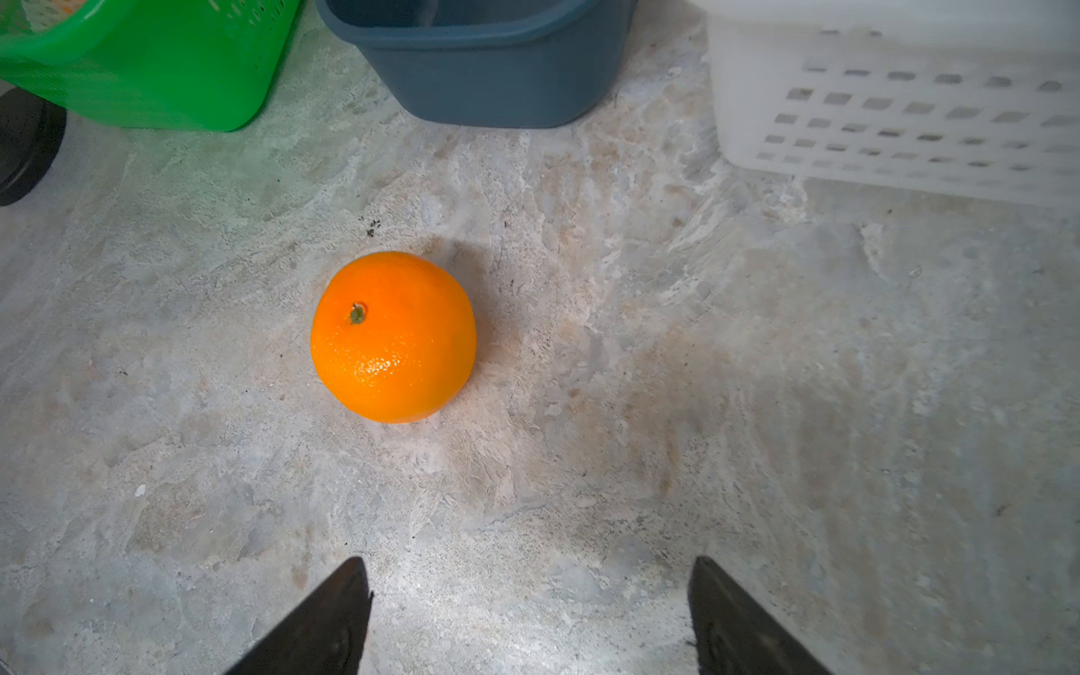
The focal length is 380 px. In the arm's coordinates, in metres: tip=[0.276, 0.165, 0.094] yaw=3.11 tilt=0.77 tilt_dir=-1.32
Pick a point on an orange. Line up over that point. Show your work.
Orange: pixel (395, 324)
Where the gripper would land: (573, 527)
Offset right in the picture ≈ -0.064 m
Offset up in the picture ≈ 0.077 m
Picture right, in the arm's axes = (cos(yaw), sin(yaw)) = (cos(3.11), sin(3.11)) = (-1.000, 0.032)
Picture up, in the arm's axes = (-sin(yaw), cos(yaw)) = (-0.032, -1.000)
Move = offset right · picture right + offset up · picture up = -0.064 · (-1.000, 0.032) + 0.077 · (-0.032, -1.000) = (0.062, -0.079) m
Target = tip + move = (0.276, 0.165) + (0.062, -0.079) = (0.338, 0.086) m
Distance to move = √(0.062² + (-0.079)²) = 0.100 m
Lined up before moving (within 0.02 m)? 0.100 ≥ 0.02, so no
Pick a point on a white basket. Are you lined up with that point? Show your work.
White basket: pixel (946, 111)
Where the gripper would land: (573, 527)
Offset right in the picture ≈ 0.125 m
Offset up in the picture ≈ 0.122 m
Picture right, in the arm's axes = (cos(yaw), sin(yaw)) = (cos(3.11), sin(3.11)) = (-1.000, 0.032)
Picture up, in the arm's axes = (-sin(yaw), cos(yaw)) = (-0.032, -1.000)
Move = offset right · picture right + offset up · picture up = 0.125 · (-1.000, 0.032) + 0.122 · (-0.032, -1.000) = (-0.129, -0.118) m
Target = tip + move = (0.276, 0.165) + (-0.129, -0.118) = (0.147, 0.047) m
Distance to move = √((-0.129)² + (-0.118)²) = 0.175 m
Lined up (within 0.02 m)? 0.175 ≥ 0.02, so no
